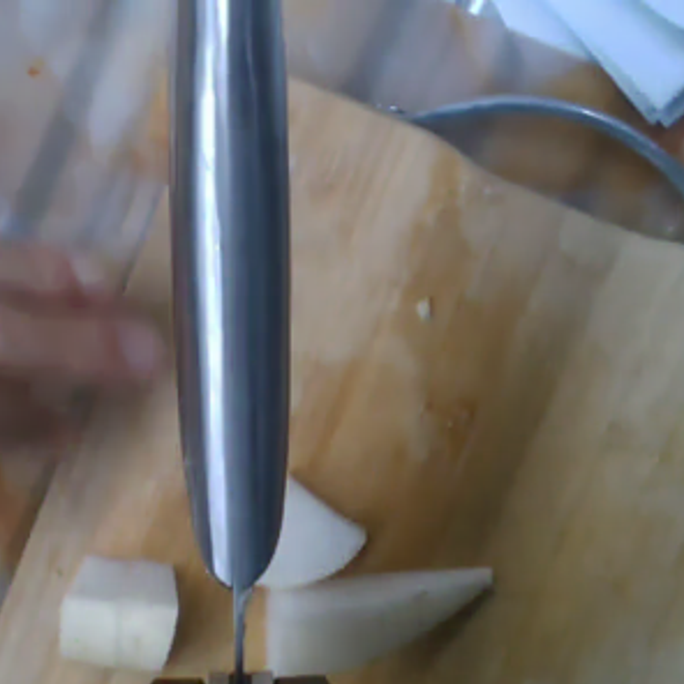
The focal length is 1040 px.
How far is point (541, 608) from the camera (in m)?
0.34
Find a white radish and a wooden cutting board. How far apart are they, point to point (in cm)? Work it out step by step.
White radish: pixel (347, 620), depth ≈ 31.6 cm
Wooden cutting board: pixel (583, 435), depth ≈ 33.5 cm
Gap across the image ≈ 9.5 cm
Depth gap = 33.5 - 31.6 = 1.9 cm
Straight-line distance = √(gap across the image² + depth gap²) = √(9.5² + 1.9²) = 9.7 cm
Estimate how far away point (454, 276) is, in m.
0.33
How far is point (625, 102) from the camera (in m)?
0.33
